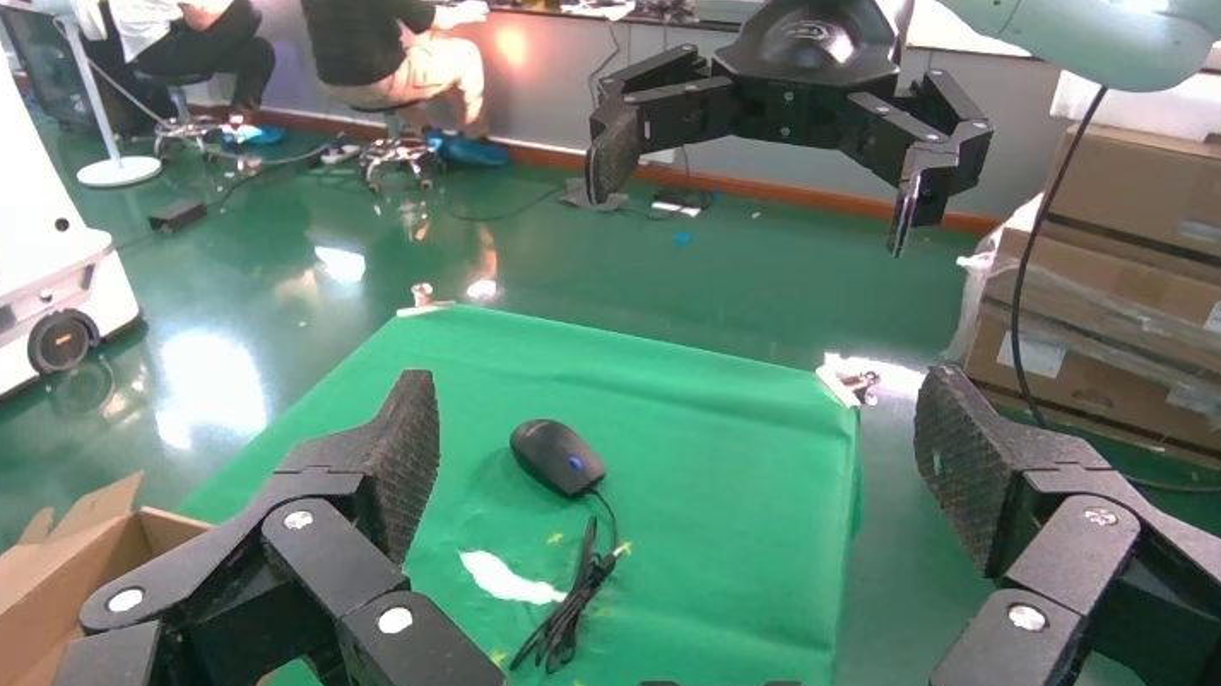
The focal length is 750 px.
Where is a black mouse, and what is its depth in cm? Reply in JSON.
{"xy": [553, 452], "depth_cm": 72.2}
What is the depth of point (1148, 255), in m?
1.644
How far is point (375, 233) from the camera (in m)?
2.844
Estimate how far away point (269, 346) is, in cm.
220.1
